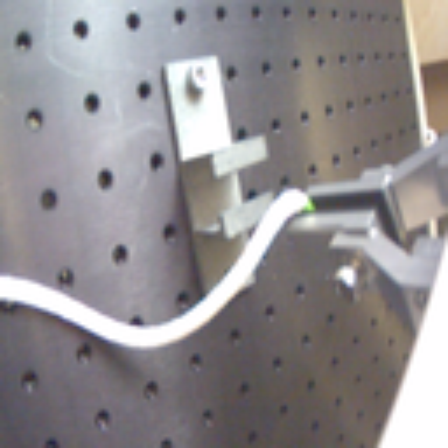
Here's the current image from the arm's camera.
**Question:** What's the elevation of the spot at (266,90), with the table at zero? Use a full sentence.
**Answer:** Measured up from the table, the spot at (266,90) is at 0.000 m.

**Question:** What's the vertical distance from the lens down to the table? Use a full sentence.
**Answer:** The camera is 0.143 m above the table.

